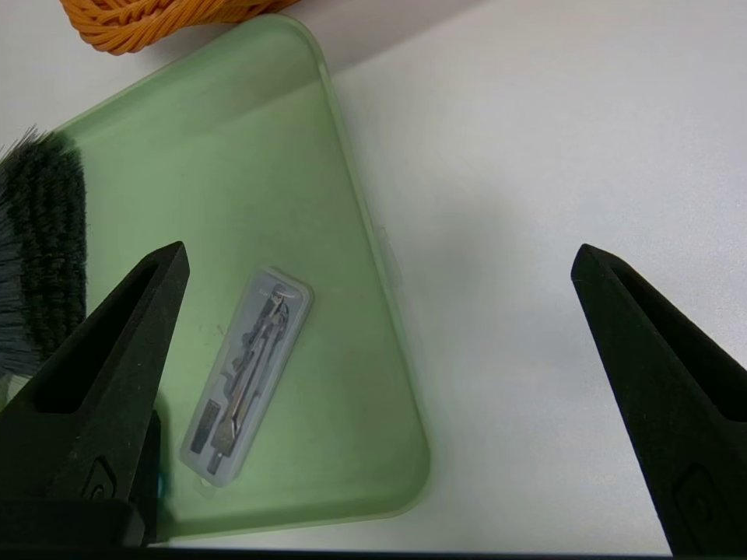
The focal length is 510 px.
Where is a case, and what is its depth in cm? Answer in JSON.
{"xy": [244, 374], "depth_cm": 27.6}
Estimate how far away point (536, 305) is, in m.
0.23
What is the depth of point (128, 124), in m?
0.31
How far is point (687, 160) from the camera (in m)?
0.21
